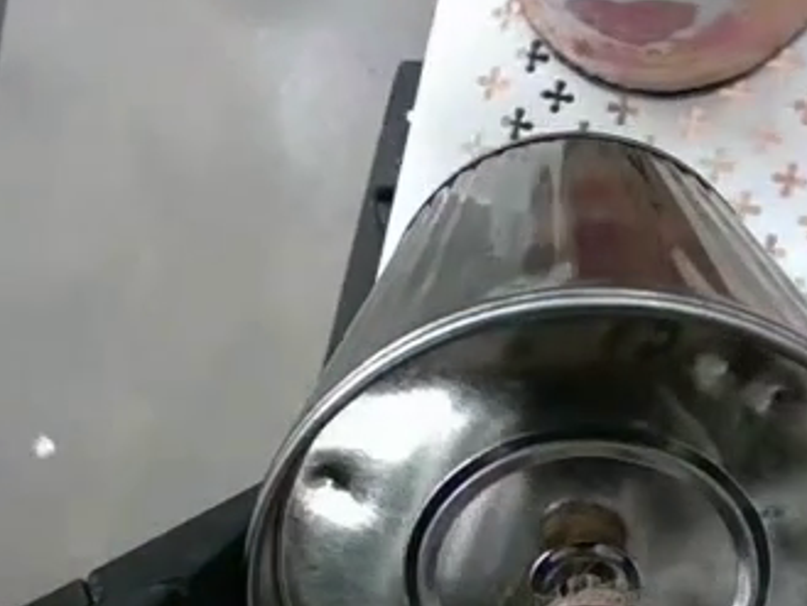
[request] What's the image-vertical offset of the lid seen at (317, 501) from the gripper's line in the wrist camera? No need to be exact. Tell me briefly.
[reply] Estimate: 2 cm up.
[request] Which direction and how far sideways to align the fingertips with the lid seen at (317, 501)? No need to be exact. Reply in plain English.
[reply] Roughly 3 cm to the left for the lid seen at (317, 501).
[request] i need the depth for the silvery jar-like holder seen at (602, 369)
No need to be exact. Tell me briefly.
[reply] Roughly 7 cm.
